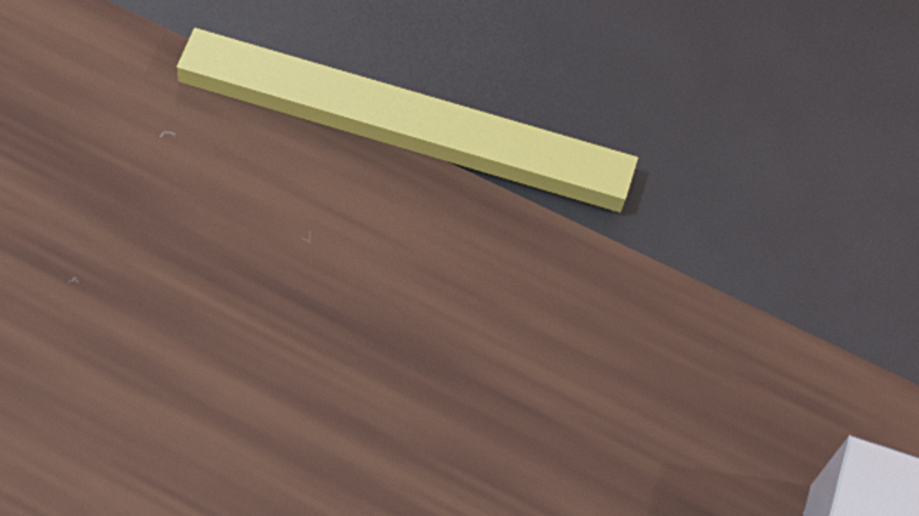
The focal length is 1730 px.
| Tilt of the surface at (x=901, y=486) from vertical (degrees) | 90 degrees |
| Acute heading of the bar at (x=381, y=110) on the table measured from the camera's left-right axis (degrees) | 16 degrees |
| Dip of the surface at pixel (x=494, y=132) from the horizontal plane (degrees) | 0 degrees |
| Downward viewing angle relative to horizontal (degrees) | 61 degrees |
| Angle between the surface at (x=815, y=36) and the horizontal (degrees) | 0 degrees |
